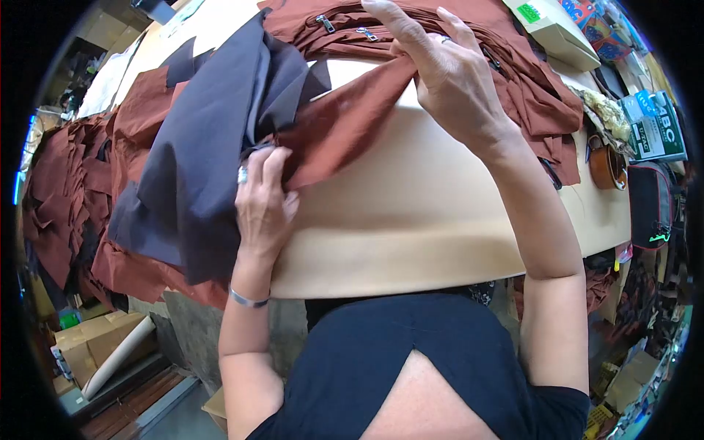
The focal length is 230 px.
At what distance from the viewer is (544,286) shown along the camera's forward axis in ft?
0.60

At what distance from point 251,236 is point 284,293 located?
11.8cm

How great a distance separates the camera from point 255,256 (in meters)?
0.22

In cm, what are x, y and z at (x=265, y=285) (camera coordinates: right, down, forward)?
(-11.2, 6.5, 24.3)

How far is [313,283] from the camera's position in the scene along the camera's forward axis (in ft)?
0.98

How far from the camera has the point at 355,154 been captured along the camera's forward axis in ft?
0.65

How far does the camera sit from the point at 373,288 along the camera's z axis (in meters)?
0.29

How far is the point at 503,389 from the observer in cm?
13.3

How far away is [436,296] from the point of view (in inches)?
11.03

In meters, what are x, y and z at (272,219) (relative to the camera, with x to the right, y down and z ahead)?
(-0.089, -0.012, 0.215)

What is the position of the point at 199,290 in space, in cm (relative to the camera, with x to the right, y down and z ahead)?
(-26.8, 9.9, 29.5)

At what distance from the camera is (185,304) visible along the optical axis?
1297 millimetres

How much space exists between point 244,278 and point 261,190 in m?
0.11

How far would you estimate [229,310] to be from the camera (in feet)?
0.79

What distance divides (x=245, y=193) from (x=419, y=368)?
0.789ft
